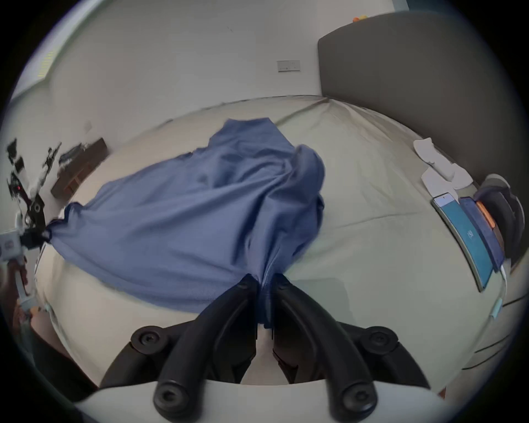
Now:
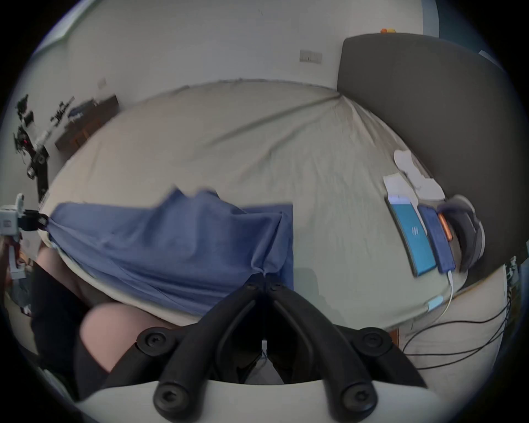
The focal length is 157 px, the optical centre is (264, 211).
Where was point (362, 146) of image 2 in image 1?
[379, 142]
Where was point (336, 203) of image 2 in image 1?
[388, 228]
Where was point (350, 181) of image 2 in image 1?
[391, 189]
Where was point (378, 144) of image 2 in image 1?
[392, 137]
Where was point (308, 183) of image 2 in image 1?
[341, 205]
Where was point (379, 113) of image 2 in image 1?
[376, 106]
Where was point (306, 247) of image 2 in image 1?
hidden
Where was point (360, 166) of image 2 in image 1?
[390, 166]
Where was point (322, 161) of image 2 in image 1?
[345, 168]
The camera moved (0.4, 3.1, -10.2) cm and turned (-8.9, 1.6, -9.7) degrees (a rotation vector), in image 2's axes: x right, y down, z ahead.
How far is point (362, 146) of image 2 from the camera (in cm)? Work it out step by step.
In image 1: (379, 142)
Lens distortion: too large to triangulate
Estimated depth ≈ 34.6 cm
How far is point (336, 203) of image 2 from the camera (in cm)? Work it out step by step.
In image 1: (388, 228)
Lens distortion: too large to triangulate
Estimated depth ≈ 23.2 cm
